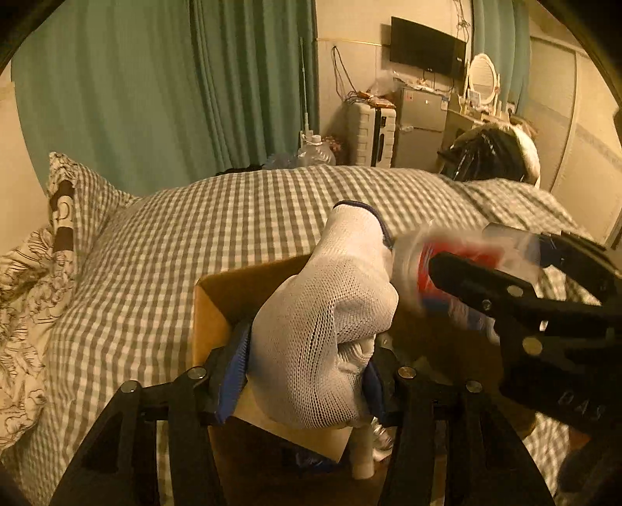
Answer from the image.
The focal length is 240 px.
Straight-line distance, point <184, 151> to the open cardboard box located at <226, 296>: 146.7 centimetres.
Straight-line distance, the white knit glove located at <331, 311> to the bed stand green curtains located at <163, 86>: 149.0 centimetres.
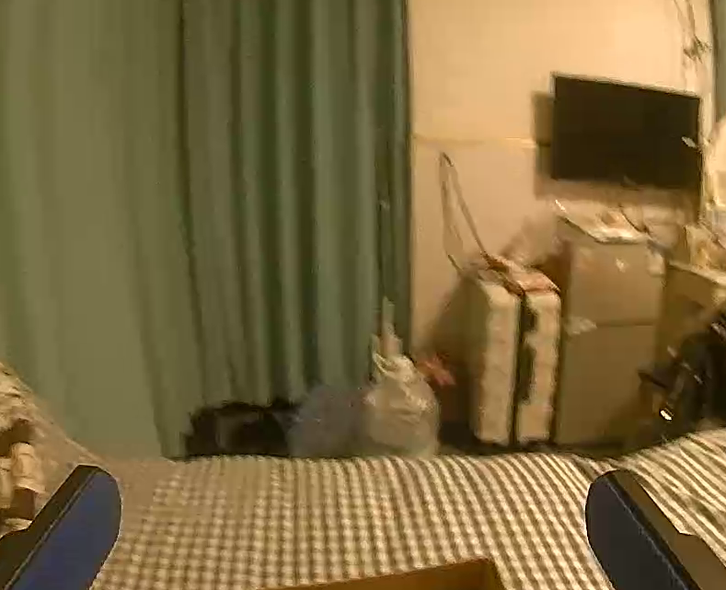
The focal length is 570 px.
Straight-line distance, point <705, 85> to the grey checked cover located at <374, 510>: 245.0 centimetres.
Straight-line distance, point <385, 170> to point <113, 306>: 123.3 centimetres.
